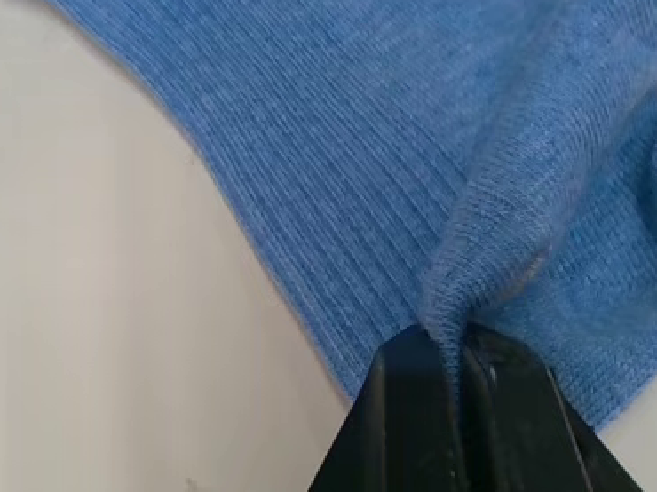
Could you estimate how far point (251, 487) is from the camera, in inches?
4.2in
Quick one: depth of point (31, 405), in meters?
0.123m
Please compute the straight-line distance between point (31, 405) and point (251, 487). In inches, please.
1.7in
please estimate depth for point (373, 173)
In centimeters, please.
11.5cm
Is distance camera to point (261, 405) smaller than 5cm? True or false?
false
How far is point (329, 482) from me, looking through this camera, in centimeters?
6.6cm
